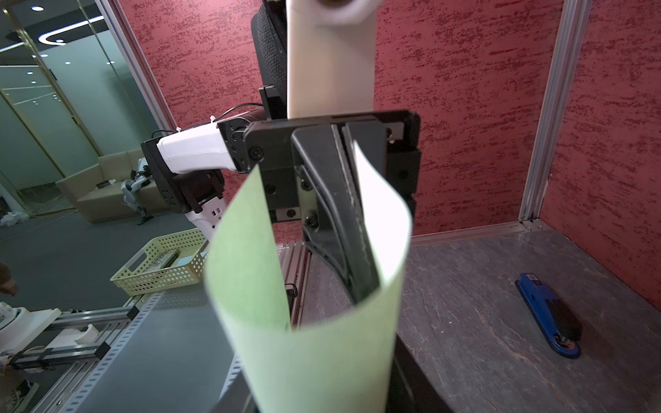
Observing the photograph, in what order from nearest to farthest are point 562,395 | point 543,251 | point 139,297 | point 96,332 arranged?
point 562,395 < point 543,251 < point 96,332 < point 139,297

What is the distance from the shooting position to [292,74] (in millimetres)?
129

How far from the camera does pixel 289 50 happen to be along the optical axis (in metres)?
0.12

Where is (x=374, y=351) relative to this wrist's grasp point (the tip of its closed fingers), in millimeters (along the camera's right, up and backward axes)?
(11, 17, 39)

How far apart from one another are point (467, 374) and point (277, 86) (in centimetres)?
52.4

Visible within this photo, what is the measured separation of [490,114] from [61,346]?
1.33 m

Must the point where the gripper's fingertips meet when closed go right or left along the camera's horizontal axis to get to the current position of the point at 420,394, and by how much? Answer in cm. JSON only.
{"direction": "right", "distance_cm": 2.4}

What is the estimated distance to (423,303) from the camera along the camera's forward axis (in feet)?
1.78

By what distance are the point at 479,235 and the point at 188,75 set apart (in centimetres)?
92.7

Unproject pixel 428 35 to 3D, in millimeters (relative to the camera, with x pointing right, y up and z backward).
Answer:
(239, 367, -545)

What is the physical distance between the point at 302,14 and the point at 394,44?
0.56 metres

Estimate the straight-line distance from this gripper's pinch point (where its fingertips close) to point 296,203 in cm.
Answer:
6.4

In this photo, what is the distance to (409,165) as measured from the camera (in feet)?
0.46

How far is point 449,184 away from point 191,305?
0.85m

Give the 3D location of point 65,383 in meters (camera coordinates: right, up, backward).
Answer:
(-0.633, -0.409, -0.561)

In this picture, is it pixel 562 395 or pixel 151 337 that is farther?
pixel 151 337

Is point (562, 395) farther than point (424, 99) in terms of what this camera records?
No

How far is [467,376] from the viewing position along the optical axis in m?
0.41

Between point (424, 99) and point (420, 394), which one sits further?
point (424, 99)

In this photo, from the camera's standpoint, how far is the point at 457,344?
45.5 centimetres

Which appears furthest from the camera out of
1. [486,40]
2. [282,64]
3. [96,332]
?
[96,332]

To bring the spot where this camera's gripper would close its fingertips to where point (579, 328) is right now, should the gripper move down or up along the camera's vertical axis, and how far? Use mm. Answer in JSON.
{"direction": "down", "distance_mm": 145}

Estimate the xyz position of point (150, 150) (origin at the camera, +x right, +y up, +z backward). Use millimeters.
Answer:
(-268, 74, -351)

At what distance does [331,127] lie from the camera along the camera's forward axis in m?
0.11

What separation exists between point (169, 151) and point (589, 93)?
852 millimetres

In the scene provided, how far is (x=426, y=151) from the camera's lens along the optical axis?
2.200ft

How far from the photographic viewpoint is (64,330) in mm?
704
